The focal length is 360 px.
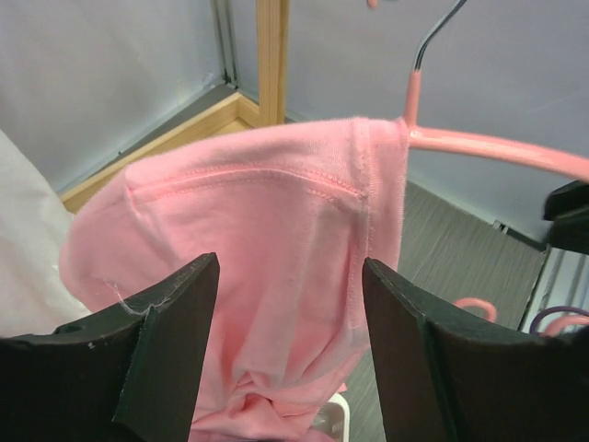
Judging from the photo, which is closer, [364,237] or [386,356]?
[386,356]

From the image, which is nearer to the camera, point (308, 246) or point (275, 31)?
point (308, 246)

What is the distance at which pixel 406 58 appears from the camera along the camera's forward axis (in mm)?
563

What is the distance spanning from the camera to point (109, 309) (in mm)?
88

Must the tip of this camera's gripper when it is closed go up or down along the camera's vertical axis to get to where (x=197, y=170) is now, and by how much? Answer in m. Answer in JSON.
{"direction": "up", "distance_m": 0.041}

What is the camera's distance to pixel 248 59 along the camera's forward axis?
778 millimetres

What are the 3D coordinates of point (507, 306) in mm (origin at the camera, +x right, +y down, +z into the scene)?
(311, 122, 522)

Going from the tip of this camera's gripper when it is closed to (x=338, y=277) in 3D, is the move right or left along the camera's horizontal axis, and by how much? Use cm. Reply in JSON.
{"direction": "right", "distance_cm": 2.5}

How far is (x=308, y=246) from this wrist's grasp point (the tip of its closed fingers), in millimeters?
22

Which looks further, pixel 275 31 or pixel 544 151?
pixel 275 31

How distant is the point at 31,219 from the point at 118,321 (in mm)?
421

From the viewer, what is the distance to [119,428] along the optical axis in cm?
7.1

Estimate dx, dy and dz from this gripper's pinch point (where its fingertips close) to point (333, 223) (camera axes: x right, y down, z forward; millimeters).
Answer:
(20, -17, 11)

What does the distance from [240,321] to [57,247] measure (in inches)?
13.49

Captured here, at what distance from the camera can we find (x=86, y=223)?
194mm

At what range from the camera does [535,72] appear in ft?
1.550

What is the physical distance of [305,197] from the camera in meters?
0.154

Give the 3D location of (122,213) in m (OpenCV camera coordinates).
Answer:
(-0.087, -0.005, 0.181)

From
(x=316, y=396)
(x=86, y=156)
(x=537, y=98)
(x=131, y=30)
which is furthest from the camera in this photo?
(x=86, y=156)

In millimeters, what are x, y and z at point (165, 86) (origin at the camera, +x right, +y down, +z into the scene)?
(-256, -270, 711)

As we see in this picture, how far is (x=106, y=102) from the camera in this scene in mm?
623

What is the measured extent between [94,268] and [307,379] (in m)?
0.160

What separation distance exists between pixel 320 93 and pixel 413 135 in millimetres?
623

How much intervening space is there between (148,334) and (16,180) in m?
0.406

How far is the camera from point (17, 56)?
48.0 cm

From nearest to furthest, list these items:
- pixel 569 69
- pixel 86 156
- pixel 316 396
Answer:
pixel 316 396
pixel 569 69
pixel 86 156

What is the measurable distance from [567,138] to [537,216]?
6.31 inches
